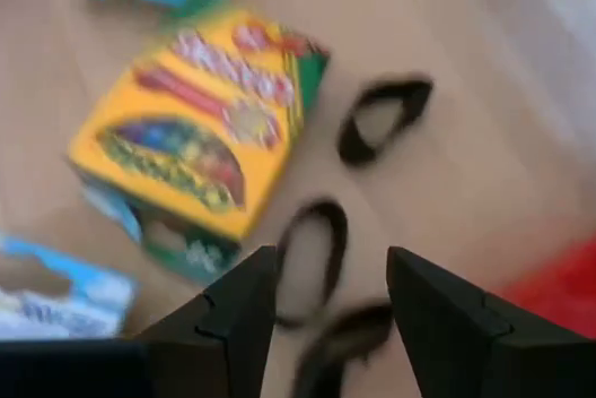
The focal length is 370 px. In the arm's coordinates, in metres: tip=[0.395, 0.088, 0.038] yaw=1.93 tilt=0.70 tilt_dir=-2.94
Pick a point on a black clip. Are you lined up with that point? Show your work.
Black clip: pixel (315, 259)
Going straight down, the gripper lands at: (309, 283)
Offset right in the image ≈ 0.003 m
Offset up in the image ≈ 0.011 m
Image right, in the arm's axes = (cos(yaw), sin(yaw)) = (cos(1.93), sin(1.93)) = (-0.352, 0.936)
Image up, in the arm's axes = (-sin(yaw), cos(yaw)) = (-0.936, -0.352)
Move = offset right × image right + offset up × image up = 0.003 × (-0.352, 0.936) + 0.011 × (-0.936, -0.352) = (-0.011, -0.001) m
Goal = tip + move = (0.395, 0.088) + (-0.011, -0.001) = (0.384, 0.087) m
Length of the move = √((-0.011)² + (-0.001)²) = 0.011 m
Lined up (within 0.02 m)? 0.011 < 0.02, so yes
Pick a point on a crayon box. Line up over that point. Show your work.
Crayon box: pixel (196, 133)
Going straight down, the gripper lands at: (309, 283)
Offset right in the image ≈ -0.050 m
Offset up in the image ≈ 0.053 m
Image right, in the arm's axes = (cos(yaw), sin(yaw)) = (cos(1.93), sin(1.93)) = (-0.352, 0.936)
Image up, in the arm's axes = (-sin(yaw), cos(yaw)) = (-0.936, -0.352)
Move = offset right × image right + offset up × image up = -0.050 × (-0.352, 0.936) + 0.053 × (-0.936, -0.352) = (-0.032, -0.065) m
Goal = tip + move = (0.395, 0.088) + (-0.032, -0.065) = (0.363, 0.023) m
Length of the move = √((-0.032)² + (-0.065)²) = 0.072 m
Lined up before moving (within 0.02 m)? 0.072 ≥ 0.02, so no
